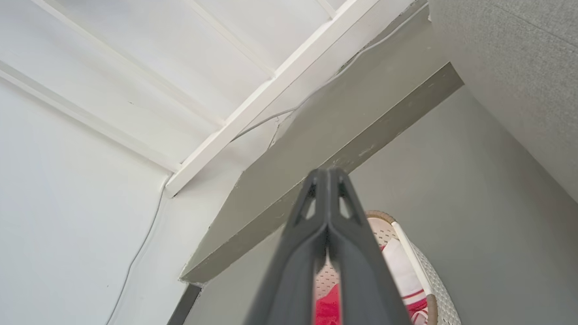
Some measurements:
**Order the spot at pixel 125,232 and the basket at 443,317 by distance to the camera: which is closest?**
The basket at 443,317.

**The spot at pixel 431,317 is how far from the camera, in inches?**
~13.3 in.

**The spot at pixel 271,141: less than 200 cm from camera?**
Yes.

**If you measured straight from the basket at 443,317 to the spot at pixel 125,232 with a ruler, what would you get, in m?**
~0.822 m.

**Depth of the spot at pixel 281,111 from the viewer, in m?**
~1.086 m.

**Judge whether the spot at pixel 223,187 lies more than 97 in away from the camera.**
No.

